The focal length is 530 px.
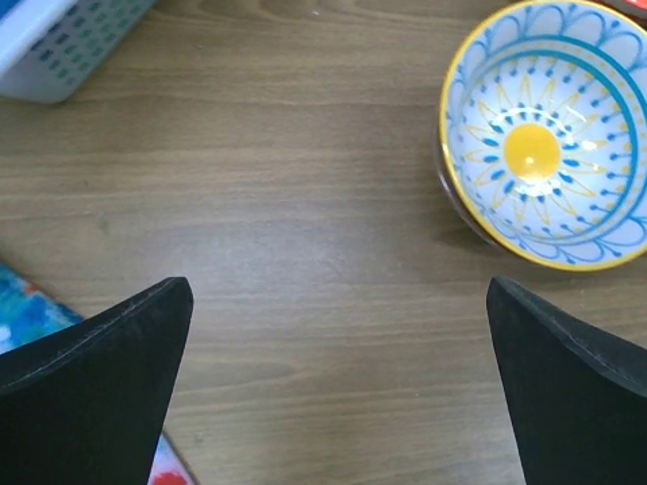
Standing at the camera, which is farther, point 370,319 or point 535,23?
point 370,319

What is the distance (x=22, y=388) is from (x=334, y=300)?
21.2cm

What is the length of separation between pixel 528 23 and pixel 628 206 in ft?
0.32

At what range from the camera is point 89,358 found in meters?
0.10

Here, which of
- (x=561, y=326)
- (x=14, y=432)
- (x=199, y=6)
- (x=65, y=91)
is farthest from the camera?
(x=199, y=6)

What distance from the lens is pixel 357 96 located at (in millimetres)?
303

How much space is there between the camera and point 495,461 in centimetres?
27.4

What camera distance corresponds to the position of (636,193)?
24.0 centimetres

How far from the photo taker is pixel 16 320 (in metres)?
0.26

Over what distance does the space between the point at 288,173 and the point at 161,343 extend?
17.6cm

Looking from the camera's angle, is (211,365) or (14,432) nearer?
(14,432)

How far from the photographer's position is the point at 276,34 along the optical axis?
30.9 centimetres

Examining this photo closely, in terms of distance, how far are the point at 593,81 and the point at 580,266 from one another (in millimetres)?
103

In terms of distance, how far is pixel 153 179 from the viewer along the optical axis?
0.974ft

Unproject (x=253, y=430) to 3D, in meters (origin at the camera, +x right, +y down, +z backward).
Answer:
(-0.036, 0.096, -0.277)

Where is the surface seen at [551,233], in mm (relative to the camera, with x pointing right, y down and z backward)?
(112, -5, -252)

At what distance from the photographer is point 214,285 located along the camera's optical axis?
11.35 inches

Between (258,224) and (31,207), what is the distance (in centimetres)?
12.3

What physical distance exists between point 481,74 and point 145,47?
19.2cm

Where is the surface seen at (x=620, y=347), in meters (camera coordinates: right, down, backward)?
(0.053, 0.019, -0.090)

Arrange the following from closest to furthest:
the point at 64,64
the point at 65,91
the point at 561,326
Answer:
the point at 561,326 < the point at 64,64 < the point at 65,91

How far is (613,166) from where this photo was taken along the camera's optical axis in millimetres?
256

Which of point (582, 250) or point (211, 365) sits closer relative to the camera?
point (582, 250)
